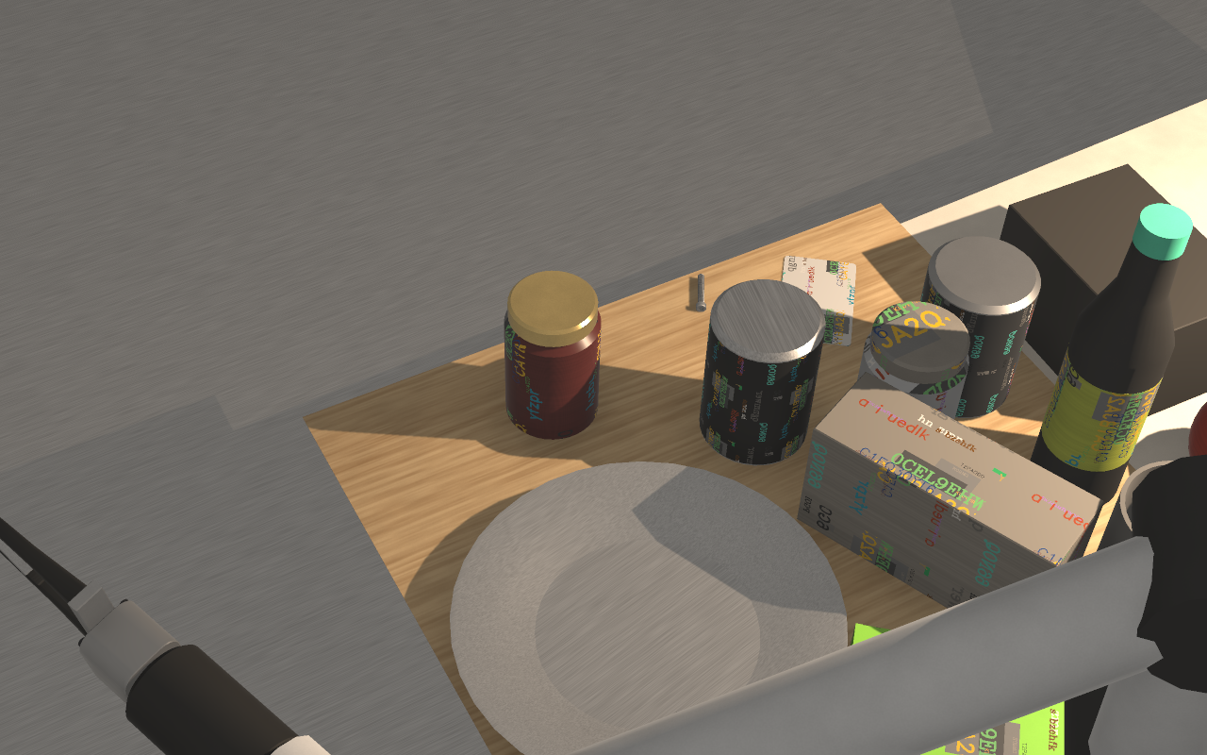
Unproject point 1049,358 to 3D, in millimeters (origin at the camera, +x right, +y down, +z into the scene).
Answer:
(317, -14, 1215)

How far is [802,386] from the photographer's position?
3.606 feet

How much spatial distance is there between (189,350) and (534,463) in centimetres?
118.2

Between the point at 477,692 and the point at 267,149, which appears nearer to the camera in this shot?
the point at 477,692

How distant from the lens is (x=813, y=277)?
1272mm

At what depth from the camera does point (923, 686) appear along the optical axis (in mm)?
659

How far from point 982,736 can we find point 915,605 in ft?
0.368

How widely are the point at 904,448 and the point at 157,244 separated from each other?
1.546 metres

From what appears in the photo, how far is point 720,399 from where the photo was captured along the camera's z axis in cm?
111.4

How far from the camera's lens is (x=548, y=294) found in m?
1.102

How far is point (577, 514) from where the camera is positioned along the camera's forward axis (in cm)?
110.2

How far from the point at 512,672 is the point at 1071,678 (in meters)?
0.441

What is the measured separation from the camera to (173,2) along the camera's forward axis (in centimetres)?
272.2

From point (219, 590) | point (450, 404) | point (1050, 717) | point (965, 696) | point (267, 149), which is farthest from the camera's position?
point (267, 149)

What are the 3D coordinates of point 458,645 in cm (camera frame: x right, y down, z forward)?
(-8.7, 16.0, 102.2)

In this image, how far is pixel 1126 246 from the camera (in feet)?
3.846

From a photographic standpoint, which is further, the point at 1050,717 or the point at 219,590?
the point at 219,590

